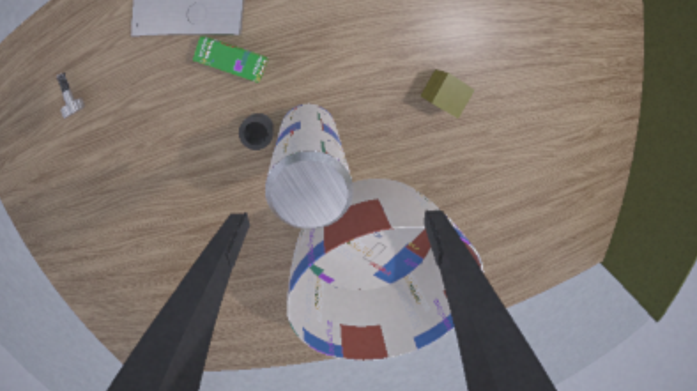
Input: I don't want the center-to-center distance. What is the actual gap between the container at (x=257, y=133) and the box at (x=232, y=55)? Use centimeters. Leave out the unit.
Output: 3.0
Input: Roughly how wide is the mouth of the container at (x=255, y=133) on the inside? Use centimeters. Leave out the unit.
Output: 2.3
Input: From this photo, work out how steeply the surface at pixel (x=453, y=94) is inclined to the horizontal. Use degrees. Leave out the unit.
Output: 0
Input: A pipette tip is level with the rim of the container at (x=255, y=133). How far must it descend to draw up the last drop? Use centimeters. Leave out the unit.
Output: 1.6
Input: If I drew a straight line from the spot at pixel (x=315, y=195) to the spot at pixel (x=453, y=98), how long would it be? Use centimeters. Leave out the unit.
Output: 16.9
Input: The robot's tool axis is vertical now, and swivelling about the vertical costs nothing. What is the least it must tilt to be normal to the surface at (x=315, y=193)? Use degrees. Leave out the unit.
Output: 0
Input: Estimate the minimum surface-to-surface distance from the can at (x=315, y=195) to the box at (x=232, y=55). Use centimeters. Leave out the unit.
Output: 4.0
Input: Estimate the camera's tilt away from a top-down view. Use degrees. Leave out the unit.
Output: 30
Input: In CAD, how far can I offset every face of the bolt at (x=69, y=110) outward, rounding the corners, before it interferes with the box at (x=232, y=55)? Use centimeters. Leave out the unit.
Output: 14.6
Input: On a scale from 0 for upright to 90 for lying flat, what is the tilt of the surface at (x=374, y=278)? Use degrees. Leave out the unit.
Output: 89
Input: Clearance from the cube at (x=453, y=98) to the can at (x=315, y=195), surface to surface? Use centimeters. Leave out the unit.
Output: 9.0
